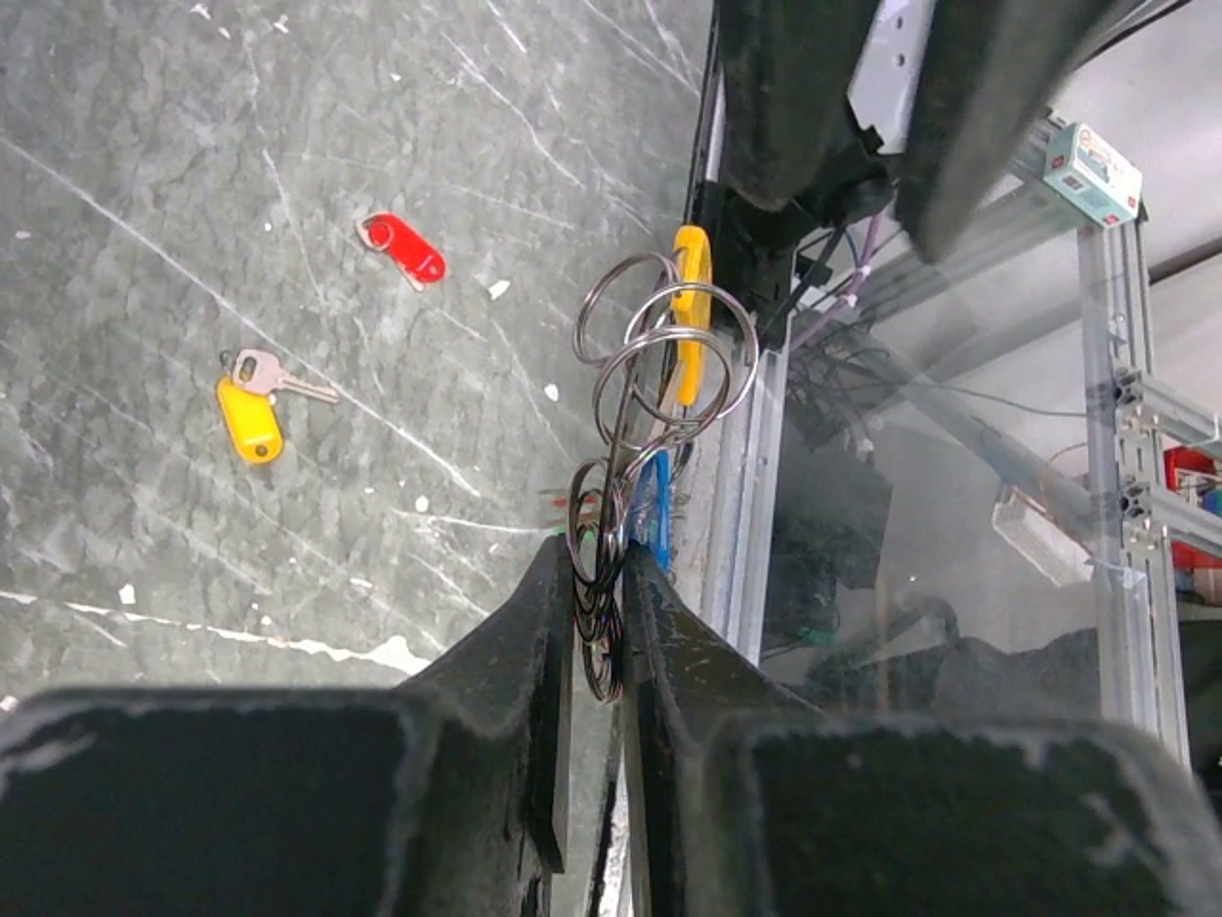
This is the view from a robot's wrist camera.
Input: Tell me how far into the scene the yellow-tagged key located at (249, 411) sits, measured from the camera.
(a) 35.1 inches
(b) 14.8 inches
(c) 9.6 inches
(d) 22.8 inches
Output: (b)
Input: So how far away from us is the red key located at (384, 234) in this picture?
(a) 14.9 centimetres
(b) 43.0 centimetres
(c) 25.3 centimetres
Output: (b)
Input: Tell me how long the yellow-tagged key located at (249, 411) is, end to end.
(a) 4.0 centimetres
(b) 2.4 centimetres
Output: (a)
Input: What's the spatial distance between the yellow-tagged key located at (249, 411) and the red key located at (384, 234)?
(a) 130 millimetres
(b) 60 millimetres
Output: (a)
